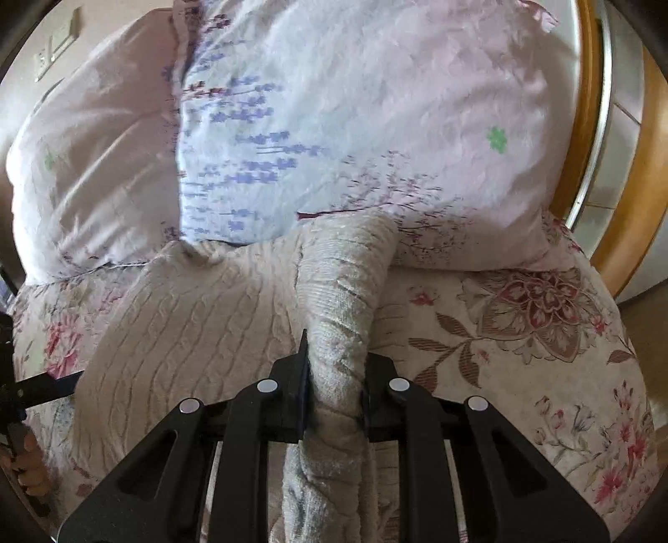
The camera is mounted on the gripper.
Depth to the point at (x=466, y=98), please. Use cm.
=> 14.6
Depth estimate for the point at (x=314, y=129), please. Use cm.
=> 17.1
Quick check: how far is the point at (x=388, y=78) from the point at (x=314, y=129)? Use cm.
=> 7.1
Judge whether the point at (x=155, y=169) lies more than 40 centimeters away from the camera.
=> No
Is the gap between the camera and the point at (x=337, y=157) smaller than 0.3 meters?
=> Yes
